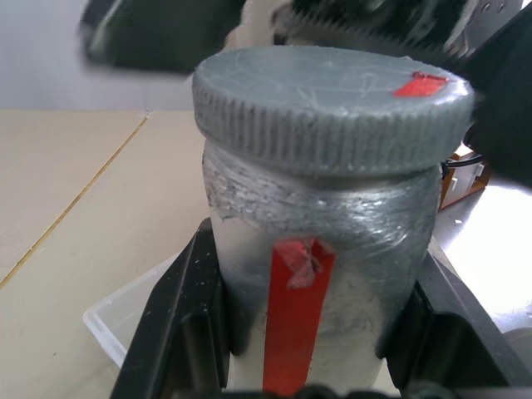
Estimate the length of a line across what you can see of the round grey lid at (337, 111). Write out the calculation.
Physical size ≈ 4.7 cm
Endpoints: (194, 100), (470, 123)
Size in the image = √((470 − 194)² + (123 − 100)²) = 277 px
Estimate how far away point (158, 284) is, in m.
0.065
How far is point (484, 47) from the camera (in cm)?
7.4
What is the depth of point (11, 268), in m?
0.277
